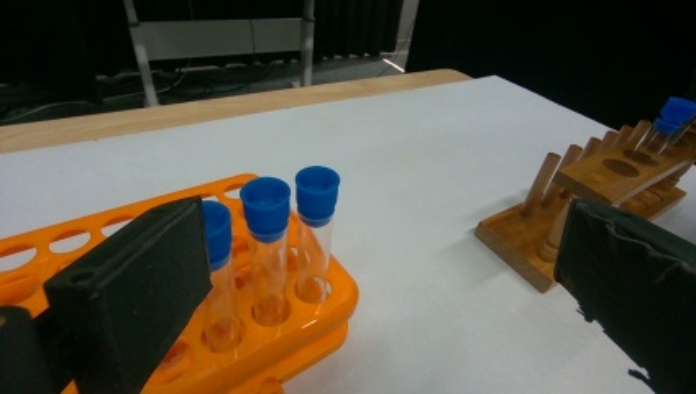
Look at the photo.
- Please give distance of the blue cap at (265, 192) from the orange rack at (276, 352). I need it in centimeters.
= 8
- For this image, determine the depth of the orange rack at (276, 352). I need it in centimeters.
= 15
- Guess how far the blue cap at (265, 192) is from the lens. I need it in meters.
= 0.12
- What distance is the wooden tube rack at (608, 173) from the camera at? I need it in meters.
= 0.22
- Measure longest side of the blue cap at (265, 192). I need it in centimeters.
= 2
